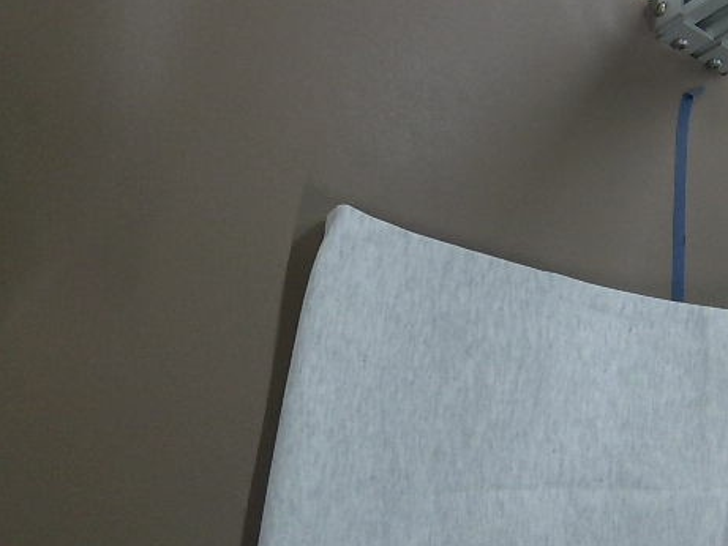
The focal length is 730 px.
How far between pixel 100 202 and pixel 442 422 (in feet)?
0.57

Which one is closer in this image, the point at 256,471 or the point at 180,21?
the point at 256,471

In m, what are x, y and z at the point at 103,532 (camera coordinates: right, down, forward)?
(-0.091, 0.091, 0.268)

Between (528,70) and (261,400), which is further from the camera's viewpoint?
(528,70)

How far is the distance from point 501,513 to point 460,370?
0.07m

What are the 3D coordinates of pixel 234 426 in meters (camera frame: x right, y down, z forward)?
(-0.051, 0.060, 0.295)

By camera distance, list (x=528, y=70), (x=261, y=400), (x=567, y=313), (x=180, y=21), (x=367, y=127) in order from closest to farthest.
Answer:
1. (x=261, y=400)
2. (x=180, y=21)
3. (x=367, y=127)
4. (x=567, y=313)
5. (x=528, y=70)

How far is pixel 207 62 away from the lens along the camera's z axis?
325 millimetres

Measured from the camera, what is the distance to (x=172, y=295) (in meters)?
0.30

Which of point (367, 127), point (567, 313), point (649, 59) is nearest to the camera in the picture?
point (367, 127)

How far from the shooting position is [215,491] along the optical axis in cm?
28.7

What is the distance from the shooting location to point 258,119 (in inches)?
12.97

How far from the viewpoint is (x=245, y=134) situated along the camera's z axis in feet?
1.07

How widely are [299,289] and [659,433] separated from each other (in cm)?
21.2

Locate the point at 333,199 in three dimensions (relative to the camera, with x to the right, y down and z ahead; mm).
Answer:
(-14, -34, 338)

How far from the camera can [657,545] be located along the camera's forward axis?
1.215 feet

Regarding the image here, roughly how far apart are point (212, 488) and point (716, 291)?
0.32 meters

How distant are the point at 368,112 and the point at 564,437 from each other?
0.19 meters

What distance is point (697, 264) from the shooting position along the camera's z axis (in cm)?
43.3

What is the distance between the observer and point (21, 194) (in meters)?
0.28

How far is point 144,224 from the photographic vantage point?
298 millimetres

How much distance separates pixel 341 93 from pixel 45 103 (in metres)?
0.13

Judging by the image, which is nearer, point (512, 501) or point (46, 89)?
point (46, 89)
